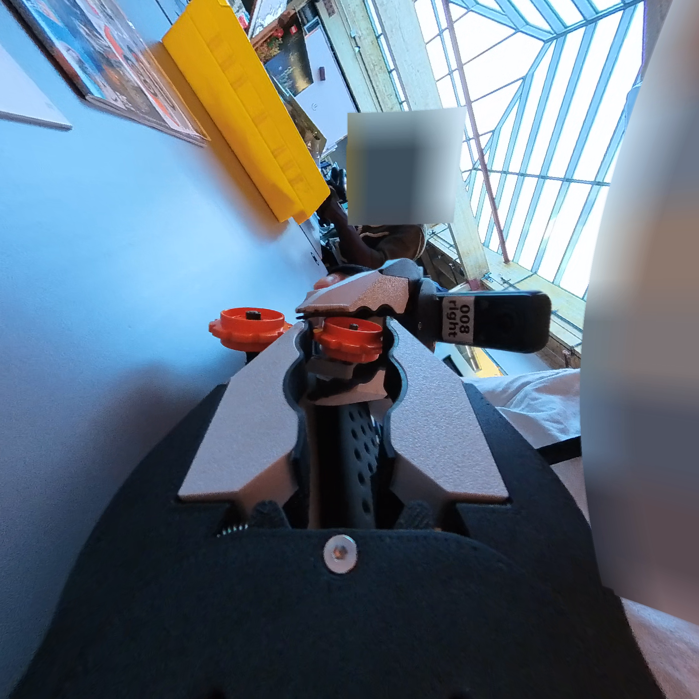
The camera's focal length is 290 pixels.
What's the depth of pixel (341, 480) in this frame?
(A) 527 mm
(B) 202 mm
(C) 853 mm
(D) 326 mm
(B)

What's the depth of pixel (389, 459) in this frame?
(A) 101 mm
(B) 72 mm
(B)

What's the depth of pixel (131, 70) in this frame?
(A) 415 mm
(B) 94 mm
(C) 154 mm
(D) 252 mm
(D)

